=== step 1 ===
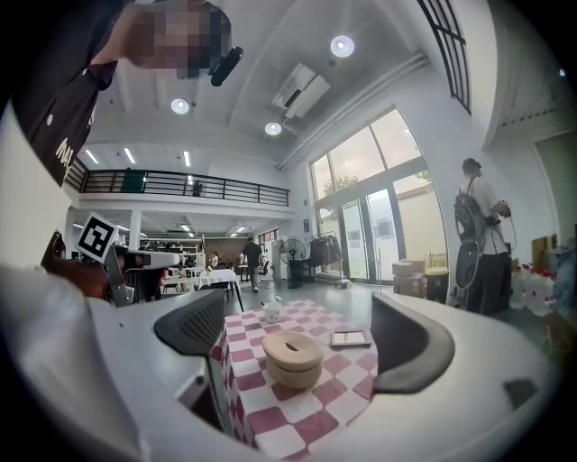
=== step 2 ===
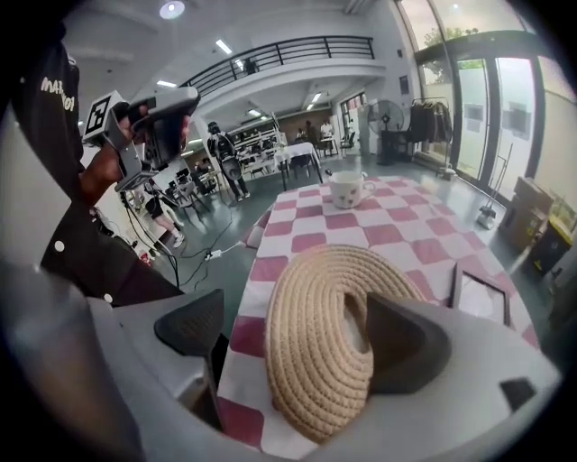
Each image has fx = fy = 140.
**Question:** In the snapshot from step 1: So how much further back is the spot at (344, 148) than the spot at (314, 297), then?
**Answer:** 3.0 ft

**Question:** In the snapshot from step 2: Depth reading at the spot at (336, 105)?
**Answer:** 16.4 ft

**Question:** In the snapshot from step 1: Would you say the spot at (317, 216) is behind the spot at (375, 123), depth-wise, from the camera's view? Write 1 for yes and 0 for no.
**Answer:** 1

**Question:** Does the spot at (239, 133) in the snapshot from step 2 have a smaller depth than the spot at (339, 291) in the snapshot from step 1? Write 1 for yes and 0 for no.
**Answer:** 0

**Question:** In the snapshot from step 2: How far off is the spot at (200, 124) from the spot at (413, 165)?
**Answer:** 18.7 ft

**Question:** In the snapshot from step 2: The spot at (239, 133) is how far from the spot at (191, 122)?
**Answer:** 5.1 ft

